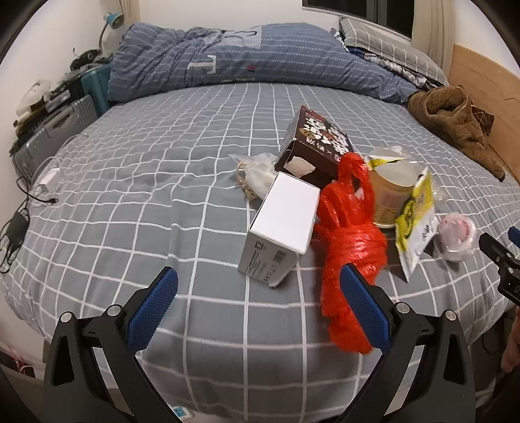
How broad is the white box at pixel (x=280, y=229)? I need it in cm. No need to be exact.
Roughly 4 centimetres
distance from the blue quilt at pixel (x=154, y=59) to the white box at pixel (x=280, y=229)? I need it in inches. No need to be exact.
Roughly 37 inches
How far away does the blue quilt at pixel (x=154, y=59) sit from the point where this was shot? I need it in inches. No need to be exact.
Roughly 23 inches
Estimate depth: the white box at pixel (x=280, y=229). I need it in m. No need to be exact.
Roughly 0.13 metres
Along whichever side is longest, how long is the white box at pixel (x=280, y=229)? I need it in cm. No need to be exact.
Roughly 9 centimetres
